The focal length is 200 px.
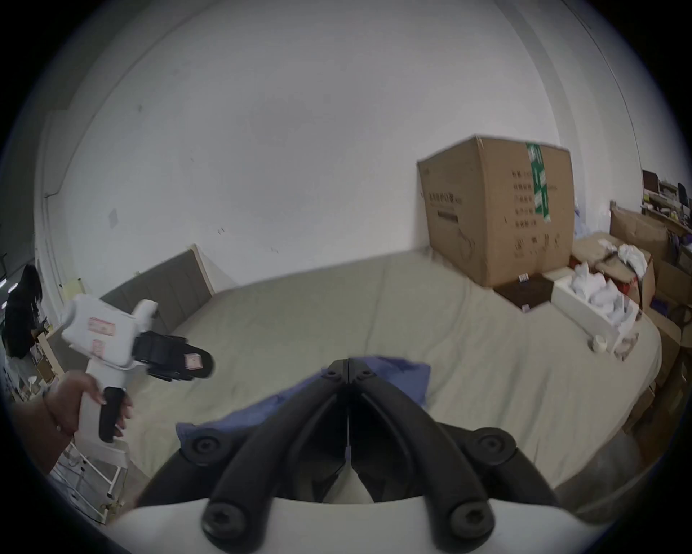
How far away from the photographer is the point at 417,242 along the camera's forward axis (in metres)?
1.126

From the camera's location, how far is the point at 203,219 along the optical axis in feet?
3.704

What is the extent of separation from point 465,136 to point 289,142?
39.97 inches

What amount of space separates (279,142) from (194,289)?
104.9 centimetres

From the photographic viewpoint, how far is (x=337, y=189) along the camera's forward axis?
3.446 feet

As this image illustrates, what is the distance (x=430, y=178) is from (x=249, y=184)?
39.68 inches

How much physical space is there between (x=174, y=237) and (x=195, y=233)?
24.7cm

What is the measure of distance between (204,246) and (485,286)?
159.1 centimetres

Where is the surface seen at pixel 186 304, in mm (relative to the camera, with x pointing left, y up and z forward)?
(981, -167, 1007)

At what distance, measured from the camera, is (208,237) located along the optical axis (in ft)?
3.837

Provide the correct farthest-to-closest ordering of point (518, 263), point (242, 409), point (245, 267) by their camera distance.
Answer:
point (245, 267) → point (518, 263) → point (242, 409)

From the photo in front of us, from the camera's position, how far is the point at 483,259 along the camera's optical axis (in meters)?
0.585

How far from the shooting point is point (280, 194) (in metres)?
1.070

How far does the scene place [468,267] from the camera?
0.711m

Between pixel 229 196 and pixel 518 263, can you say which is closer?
pixel 518 263

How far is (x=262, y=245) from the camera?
3.851ft

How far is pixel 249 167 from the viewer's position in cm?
101.7

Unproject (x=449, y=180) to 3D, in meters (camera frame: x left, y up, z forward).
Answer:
(-0.423, 0.397, 0.708)

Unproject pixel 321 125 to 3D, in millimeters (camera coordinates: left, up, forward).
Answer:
(134, 836, 923)

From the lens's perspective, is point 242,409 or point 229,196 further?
point 229,196

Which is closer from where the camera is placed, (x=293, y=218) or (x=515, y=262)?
(x=515, y=262)

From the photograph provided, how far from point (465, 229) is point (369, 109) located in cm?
83.2

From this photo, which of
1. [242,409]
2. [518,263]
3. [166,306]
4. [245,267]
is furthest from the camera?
[245,267]
